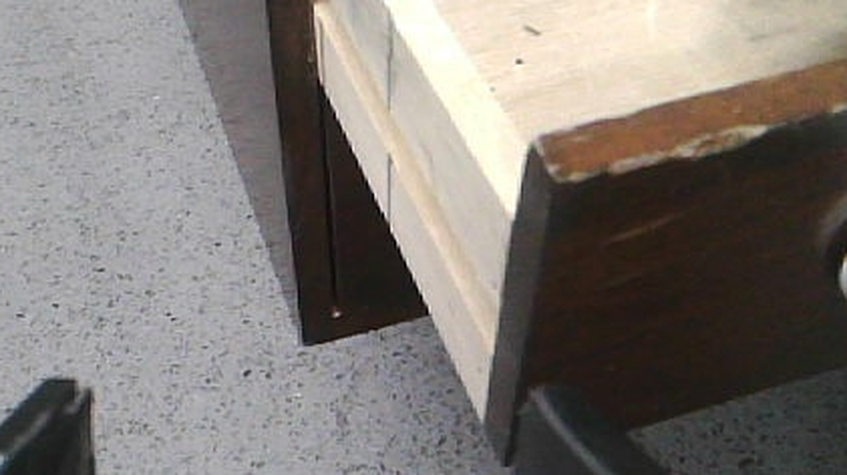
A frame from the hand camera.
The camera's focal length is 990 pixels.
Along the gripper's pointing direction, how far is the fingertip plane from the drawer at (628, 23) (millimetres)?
around 178 millimetres
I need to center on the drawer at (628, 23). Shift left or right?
right
